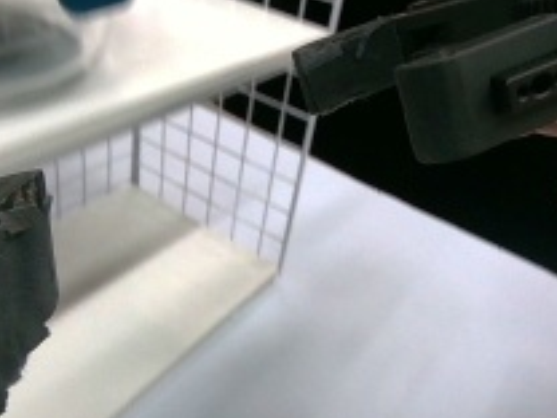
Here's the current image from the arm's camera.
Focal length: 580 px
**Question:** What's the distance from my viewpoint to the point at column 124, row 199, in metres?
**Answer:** approximately 0.480 metres

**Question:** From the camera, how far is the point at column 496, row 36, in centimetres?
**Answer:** approximately 12.9 centimetres

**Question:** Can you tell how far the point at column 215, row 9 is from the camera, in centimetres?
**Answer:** approximately 34.3 centimetres

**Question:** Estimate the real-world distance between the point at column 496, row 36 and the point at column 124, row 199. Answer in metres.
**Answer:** approximately 0.394 metres

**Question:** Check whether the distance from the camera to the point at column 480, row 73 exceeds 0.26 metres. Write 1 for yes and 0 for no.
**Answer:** 0

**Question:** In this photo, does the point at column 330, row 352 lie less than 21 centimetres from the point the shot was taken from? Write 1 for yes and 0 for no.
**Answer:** 0

